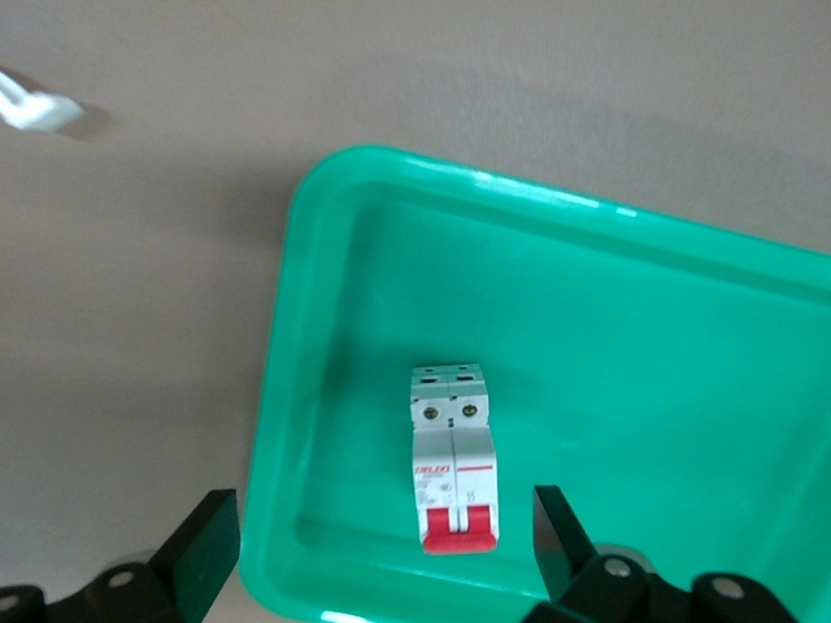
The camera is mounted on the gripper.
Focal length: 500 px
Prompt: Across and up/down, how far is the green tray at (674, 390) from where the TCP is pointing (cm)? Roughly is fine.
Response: 15 to the right / 1 up

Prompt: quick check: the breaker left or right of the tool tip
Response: right

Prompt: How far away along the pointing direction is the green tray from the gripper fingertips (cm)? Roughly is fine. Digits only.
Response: 10

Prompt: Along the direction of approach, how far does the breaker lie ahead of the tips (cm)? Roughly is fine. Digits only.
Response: 5

